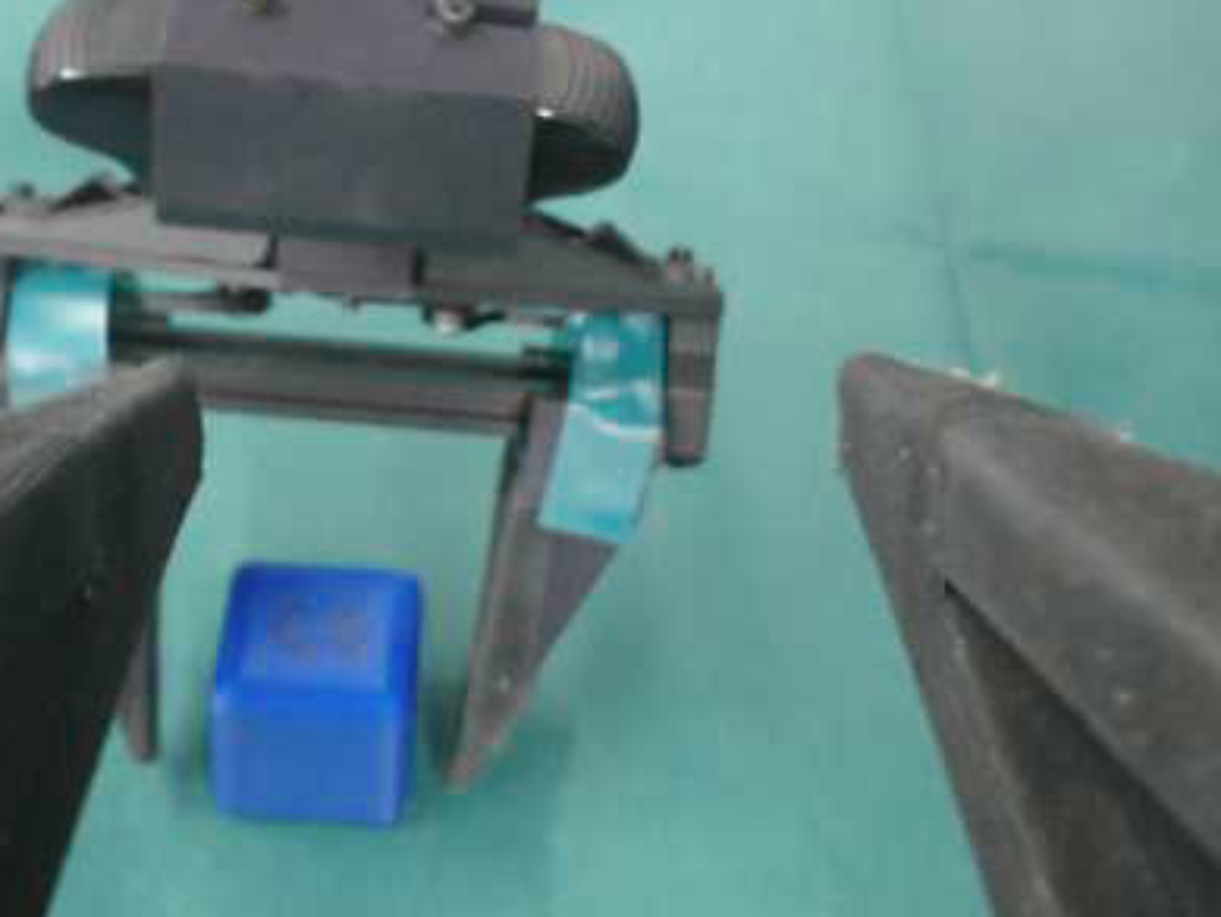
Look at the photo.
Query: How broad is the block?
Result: 3.9 cm
